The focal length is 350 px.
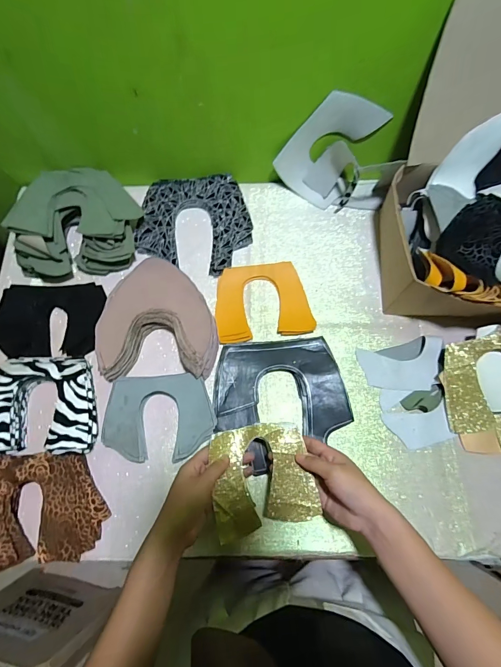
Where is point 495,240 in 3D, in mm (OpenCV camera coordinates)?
(316, -119, 462)

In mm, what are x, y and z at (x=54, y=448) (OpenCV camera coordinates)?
(-262, 154, 460)

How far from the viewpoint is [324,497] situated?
42.4 cm

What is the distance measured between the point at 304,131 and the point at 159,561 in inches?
23.51

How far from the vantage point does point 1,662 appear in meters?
0.66

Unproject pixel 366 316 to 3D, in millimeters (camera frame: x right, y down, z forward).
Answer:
(184, -26, 561)

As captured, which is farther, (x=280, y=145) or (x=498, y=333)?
(x=280, y=145)

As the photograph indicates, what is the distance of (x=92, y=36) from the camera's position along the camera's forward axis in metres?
0.44

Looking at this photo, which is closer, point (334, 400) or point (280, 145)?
point (334, 400)

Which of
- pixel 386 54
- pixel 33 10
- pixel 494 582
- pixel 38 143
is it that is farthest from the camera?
pixel 494 582

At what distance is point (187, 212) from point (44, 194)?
8.82 inches

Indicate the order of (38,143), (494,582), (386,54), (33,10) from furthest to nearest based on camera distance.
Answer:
(494,582), (38,143), (386,54), (33,10)

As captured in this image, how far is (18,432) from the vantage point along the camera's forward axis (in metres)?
0.48

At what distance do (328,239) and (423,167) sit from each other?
16.7cm

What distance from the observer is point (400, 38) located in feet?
1.55

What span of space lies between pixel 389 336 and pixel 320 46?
0.41 m

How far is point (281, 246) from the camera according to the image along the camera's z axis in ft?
2.00

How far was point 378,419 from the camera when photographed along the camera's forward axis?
19.90 inches

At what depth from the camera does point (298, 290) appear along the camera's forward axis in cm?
57.2

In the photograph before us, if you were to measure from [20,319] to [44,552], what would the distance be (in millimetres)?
336

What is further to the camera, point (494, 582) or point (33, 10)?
point (494, 582)

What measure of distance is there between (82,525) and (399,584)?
38.4 centimetres

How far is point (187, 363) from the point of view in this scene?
1.663 ft
